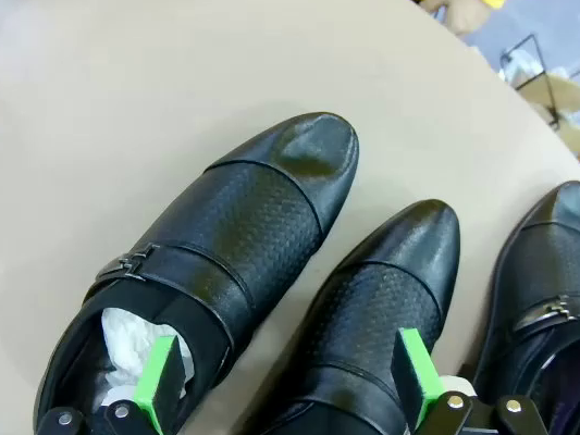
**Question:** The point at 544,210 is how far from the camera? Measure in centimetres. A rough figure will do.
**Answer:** Close to 28 cm.

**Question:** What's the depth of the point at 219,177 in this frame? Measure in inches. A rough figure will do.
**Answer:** 9 in from the camera.

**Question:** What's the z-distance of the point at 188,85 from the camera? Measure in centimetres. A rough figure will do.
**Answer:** The depth is 27 cm.

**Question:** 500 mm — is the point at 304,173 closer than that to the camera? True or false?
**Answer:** True.

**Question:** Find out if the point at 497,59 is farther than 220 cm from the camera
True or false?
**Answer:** False.

